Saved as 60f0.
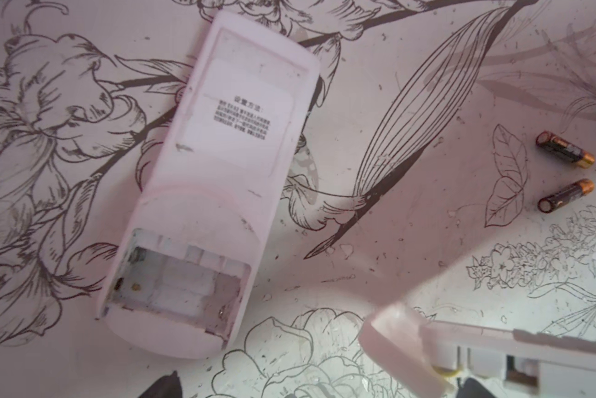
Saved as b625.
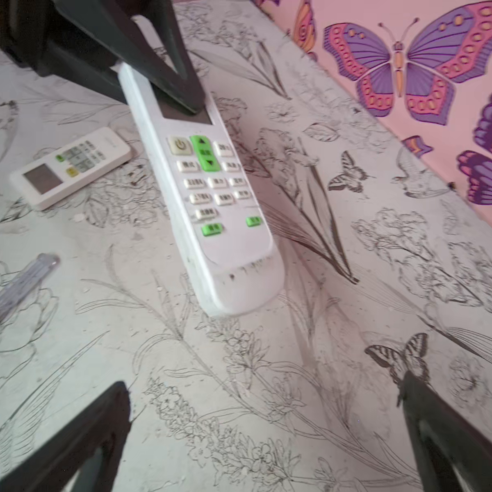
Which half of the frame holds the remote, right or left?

Left.

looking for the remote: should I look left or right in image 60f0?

Left.

